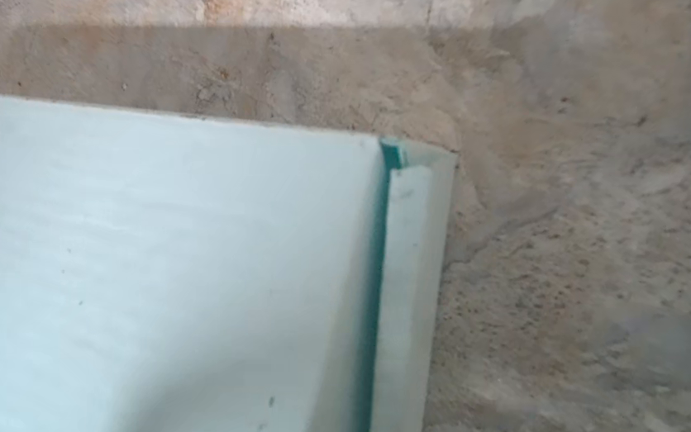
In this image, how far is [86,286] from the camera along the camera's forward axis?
109 millimetres

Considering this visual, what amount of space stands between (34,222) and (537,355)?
11.7 cm

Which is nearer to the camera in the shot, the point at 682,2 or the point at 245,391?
the point at 245,391

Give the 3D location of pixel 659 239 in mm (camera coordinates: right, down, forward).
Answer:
(62, 4, 123)

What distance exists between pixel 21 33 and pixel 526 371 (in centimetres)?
19.6

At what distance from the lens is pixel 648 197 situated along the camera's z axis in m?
0.123

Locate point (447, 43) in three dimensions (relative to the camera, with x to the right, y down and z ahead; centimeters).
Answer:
(2.3, -3.8, 13.4)

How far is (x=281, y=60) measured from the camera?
0.493 feet

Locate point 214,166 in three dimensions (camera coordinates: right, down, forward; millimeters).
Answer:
(-27, -9, 107)

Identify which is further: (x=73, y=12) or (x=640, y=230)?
(x=73, y=12)

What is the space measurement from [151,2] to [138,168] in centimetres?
7.7

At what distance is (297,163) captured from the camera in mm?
102

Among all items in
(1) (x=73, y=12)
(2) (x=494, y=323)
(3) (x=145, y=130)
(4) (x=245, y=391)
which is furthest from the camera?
(1) (x=73, y=12)

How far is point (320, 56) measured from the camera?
146mm

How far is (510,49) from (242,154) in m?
0.065

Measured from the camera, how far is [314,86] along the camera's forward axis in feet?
0.484

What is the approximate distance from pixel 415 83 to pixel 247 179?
5.4cm

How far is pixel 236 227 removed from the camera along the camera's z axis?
4.03 inches

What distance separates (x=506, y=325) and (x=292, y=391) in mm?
63

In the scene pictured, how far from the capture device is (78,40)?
0.179 m

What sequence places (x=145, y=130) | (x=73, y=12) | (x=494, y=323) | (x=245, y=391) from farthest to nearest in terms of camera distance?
(x=73, y=12), (x=494, y=323), (x=145, y=130), (x=245, y=391)

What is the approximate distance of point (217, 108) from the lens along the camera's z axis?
160mm

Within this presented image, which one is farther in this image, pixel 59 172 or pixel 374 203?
pixel 59 172
